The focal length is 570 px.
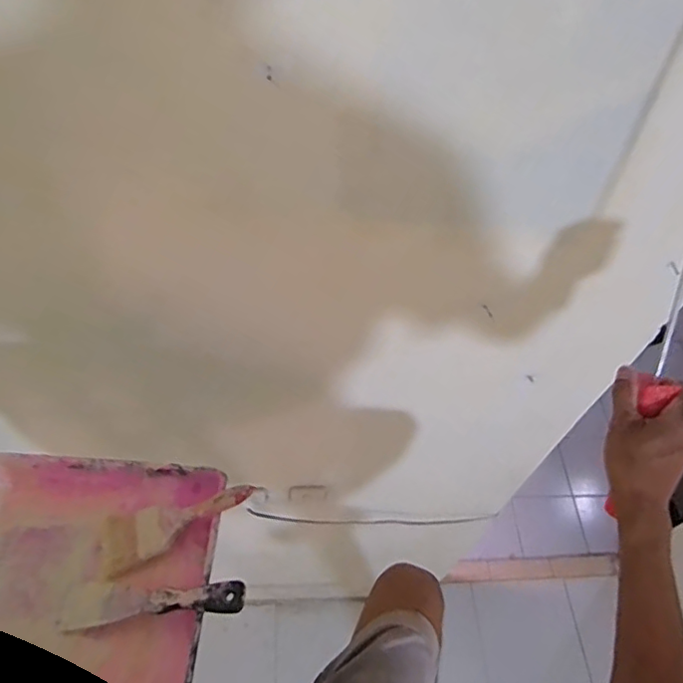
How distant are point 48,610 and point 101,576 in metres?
0.058

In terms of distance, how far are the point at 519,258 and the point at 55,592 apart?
66.9cm

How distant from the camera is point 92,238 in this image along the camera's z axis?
71.9 centimetres

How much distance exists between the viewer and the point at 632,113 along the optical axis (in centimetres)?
56.4

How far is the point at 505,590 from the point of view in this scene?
2474 millimetres

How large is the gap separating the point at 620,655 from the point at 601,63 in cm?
50.8

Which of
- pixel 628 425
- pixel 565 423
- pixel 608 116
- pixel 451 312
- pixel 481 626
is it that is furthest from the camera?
pixel 481 626

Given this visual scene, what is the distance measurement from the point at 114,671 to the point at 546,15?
73.4 centimetres

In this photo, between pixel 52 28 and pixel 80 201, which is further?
pixel 80 201

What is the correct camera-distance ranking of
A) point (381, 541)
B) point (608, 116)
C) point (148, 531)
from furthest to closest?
point (381, 541), point (148, 531), point (608, 116)

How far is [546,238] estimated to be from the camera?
0.704 m

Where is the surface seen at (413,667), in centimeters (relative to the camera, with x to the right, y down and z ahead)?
(8.3, 37.6, 65.2)

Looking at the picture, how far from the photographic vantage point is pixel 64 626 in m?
0.585

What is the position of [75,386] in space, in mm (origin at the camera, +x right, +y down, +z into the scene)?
(-455, 77, 966)

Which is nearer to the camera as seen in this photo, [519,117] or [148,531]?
[519,117]

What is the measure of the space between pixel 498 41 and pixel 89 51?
0.378 metres

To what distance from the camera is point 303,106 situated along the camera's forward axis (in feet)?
1.779

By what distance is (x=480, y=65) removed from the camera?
51.9cm

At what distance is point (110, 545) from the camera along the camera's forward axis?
633mm

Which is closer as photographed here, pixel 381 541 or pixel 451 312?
pixel 451 312

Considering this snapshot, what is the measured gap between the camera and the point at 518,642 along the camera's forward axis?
2364 millimetres

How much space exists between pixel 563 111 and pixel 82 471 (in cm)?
67.6

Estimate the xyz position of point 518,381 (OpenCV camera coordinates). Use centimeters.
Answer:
(30.6, 7.0, 97.9)
